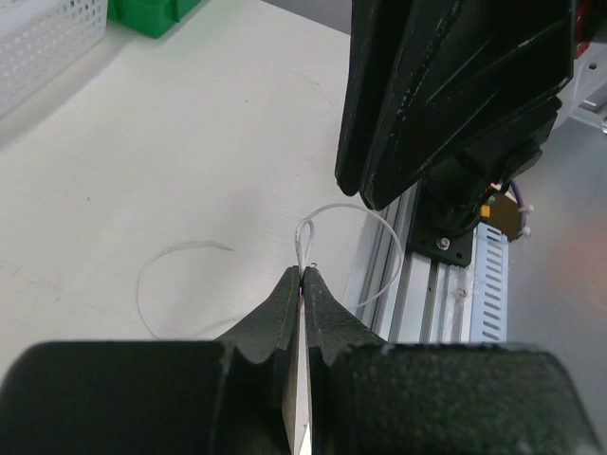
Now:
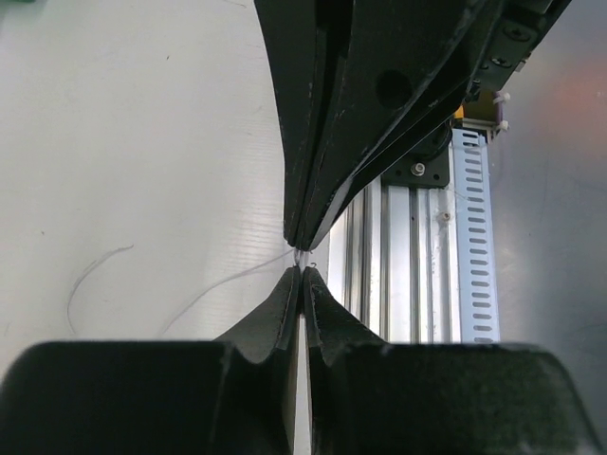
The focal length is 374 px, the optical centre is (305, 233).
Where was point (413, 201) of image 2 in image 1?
[433, 274]
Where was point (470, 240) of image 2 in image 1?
[484, 322]
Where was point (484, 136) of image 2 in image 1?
[506, 236]
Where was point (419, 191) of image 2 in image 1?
[441, 265]
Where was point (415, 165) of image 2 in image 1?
[441, 239]
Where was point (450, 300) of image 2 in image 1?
hidden
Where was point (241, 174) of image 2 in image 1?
[280, 204]
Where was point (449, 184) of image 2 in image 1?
[469, 265]
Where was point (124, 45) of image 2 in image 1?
[213, 84]
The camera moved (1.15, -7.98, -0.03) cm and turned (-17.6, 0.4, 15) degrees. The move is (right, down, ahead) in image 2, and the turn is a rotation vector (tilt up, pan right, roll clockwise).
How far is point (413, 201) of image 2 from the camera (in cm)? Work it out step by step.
Same point in image 1: (433, 274)
Lens distortion: small
Corrected for the turn = (433, 274) rotated by (17.6, -0.4, -15) degrees = (425, 124)
Disparity in y = 124 - 201 = -77 px
Pixels from centre = 124 - 233 = -109 px
Depth = (focal length * move down - pixels from centre * move ahead) / disparity = (374 * (-7.98) - (-109) * (-0.03)) / (-77) = (-2984.52 - 3.27) / (-77) = -2987.79 / (-77) = 38.8 cm
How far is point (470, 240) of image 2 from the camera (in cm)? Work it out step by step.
Same point in image 1: (484, 322)
Lens distortion: small
Corrected for the turn = (484, 322) rotated by (17.6, -0.4, -15) degrees = (482, 158)
Disparity in y = 158 - 240 = -82 px
Pixels from centre = 158 - 233 = -75 px
Depth = (focal length * move down - pixels from centre * move ahead) / disparity = (374 * (-7.98) - (-75) * (-0.03)) / (-82) = (-2984.52 - 2.25) / (-82) = -2986.77 / (-82) = 36.4 cm
